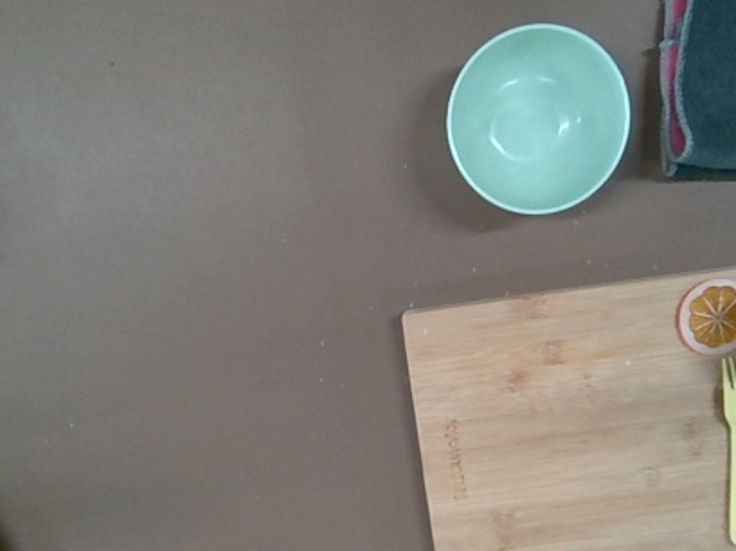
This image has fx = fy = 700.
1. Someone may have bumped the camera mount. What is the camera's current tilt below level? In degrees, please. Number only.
83
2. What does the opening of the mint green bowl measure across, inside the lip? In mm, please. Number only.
110
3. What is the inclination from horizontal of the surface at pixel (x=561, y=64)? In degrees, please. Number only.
50
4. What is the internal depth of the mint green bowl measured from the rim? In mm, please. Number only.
39
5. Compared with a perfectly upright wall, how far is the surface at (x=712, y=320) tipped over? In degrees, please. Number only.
87
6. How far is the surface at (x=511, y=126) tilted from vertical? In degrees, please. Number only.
83
